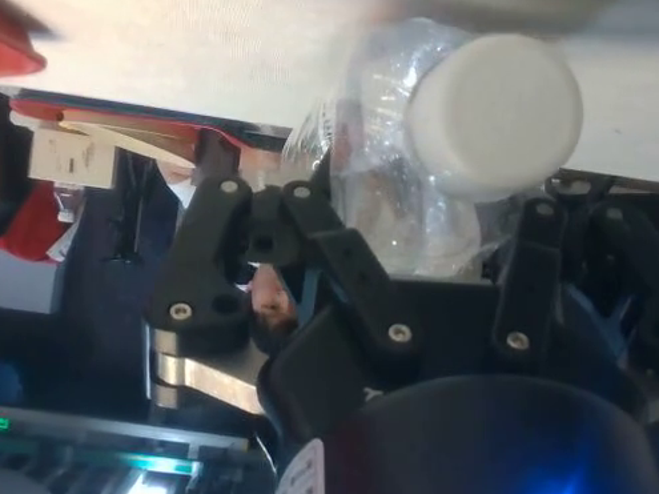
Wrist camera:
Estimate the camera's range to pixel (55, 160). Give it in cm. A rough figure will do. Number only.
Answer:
144
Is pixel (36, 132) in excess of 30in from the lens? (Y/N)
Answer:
Y
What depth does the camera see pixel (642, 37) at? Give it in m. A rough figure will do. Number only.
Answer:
0.25
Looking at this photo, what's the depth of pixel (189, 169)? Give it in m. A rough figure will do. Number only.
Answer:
1.77
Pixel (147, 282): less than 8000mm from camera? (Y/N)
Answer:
Y
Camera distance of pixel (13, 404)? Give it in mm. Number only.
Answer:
4247
